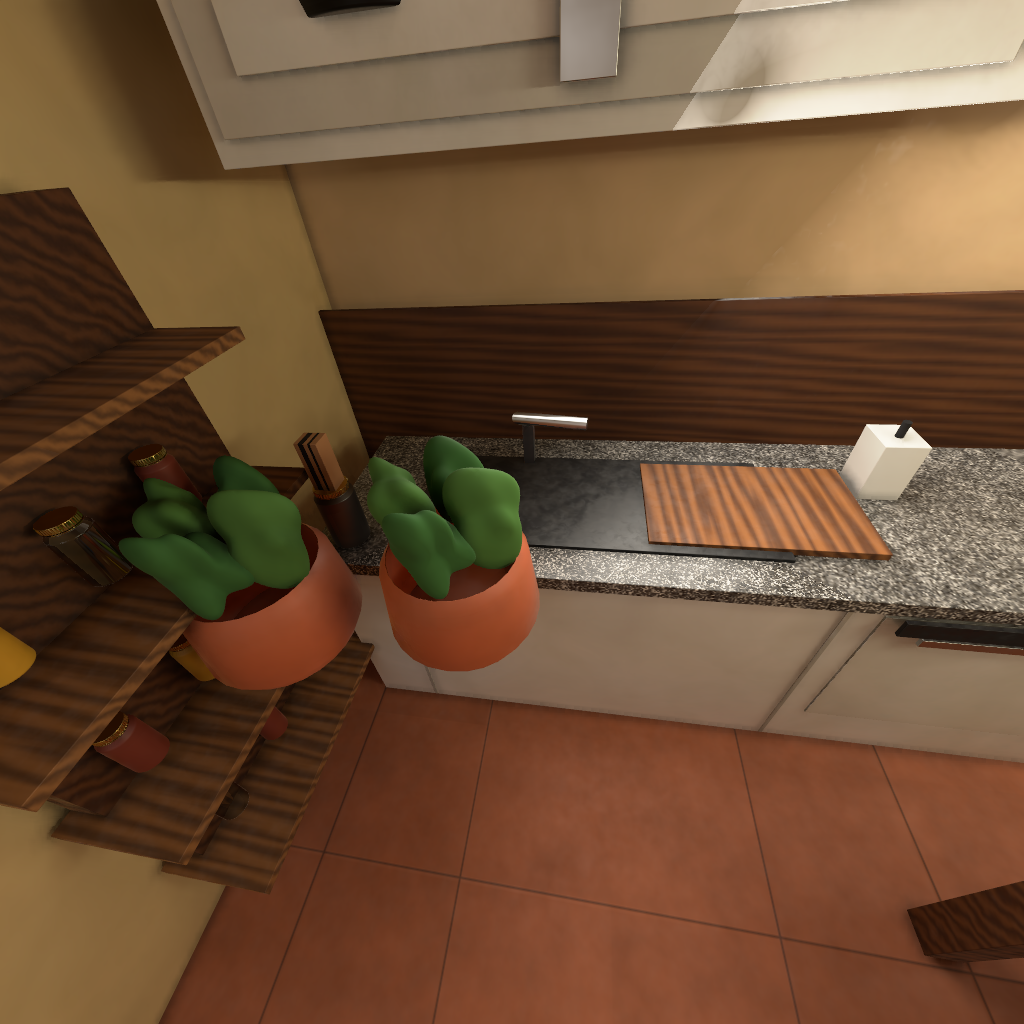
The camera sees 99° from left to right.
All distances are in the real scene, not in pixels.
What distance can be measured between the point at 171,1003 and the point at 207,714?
969mm

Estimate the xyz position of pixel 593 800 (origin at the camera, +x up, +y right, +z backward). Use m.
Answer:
(-1.068, 0.302, -1.597)

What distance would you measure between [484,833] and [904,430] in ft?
6.222

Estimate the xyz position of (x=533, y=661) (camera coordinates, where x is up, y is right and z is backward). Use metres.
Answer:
(-0.564, 0.081, -1.629)

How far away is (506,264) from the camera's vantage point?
1708 mm

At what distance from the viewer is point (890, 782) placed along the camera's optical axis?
1574 millimetres

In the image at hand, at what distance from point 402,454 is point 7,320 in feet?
3.659

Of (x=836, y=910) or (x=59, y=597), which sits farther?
(x=836, y=910)

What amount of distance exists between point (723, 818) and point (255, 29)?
96.34 inches

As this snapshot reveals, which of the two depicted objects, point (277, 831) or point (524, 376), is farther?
point (524, 376)

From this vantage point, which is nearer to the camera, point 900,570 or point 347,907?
point 900,570

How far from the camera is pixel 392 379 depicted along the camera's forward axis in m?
1.999

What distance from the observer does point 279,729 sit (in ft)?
4.622

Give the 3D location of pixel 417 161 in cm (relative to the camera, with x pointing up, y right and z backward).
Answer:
(124.4, -33.5, -153.1)

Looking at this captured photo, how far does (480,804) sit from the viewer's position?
161.3 centimetres

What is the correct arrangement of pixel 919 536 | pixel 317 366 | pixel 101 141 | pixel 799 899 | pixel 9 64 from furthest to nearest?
pixel 317 366 → pixel 799 899 → pixel 919 536 → pixel 101 141 → pixel 9 64

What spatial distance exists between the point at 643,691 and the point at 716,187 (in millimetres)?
1805

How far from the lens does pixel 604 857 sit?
1472mm

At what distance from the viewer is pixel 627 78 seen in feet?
2.581

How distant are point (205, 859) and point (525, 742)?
3.520 ft

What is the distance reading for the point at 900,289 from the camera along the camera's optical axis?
157.0cm

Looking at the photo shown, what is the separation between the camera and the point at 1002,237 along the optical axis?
1433mm

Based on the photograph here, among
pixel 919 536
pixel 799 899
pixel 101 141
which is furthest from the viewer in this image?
pixel 799 899
